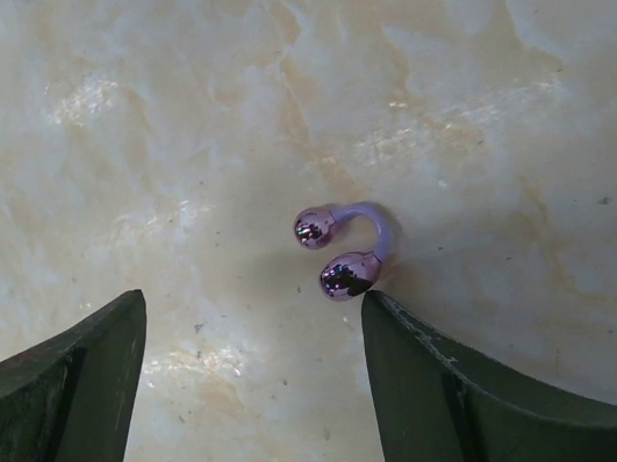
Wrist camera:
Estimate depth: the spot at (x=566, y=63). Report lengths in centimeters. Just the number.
11.9
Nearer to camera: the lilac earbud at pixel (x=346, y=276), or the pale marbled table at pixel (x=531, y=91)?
pale marbled table
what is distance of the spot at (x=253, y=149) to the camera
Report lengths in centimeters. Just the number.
16.4
